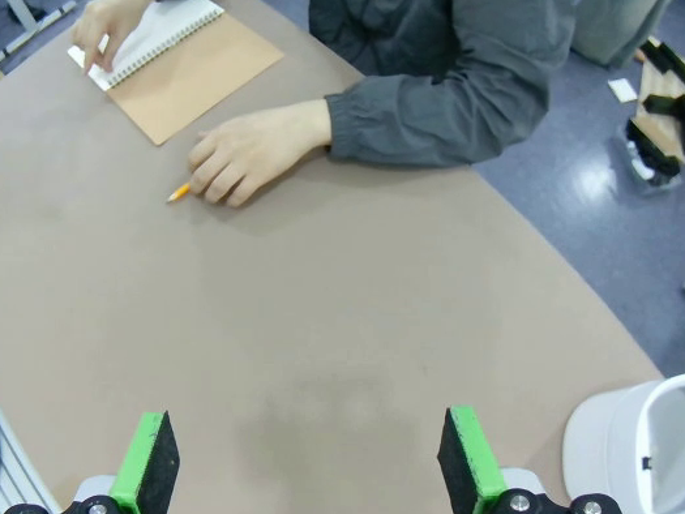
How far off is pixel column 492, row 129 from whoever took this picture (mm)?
492 mm
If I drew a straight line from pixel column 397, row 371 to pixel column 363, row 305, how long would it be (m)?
0.073 m
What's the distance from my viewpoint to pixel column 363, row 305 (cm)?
47.3 cm
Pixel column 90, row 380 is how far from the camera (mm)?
433 mm
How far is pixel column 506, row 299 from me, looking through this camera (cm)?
48.1 cm
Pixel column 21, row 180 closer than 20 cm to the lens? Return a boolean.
false
